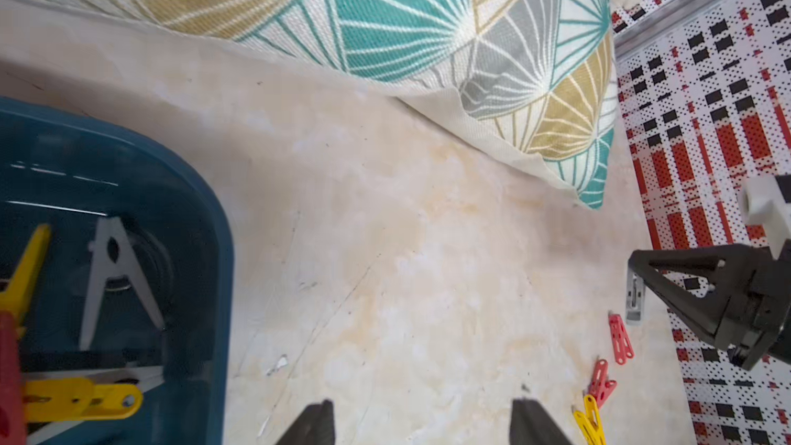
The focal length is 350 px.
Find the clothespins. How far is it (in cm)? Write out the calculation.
Location: (75, 400)
Endpoints: (82, 376), (84, 420)
Size in the image = √((84 - 82)² + (420 - 376)²) = 44 px
Real size ≈ 1.8 cm
Distance from the camera = focal length · real size / size in the image = 350 · 1.8 / 44 = 14.3 cm
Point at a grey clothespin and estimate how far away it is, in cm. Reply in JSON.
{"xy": [635, 297], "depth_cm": 31.5}
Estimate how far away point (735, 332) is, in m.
0.245
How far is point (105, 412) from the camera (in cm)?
14.4
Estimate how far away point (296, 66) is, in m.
0.187
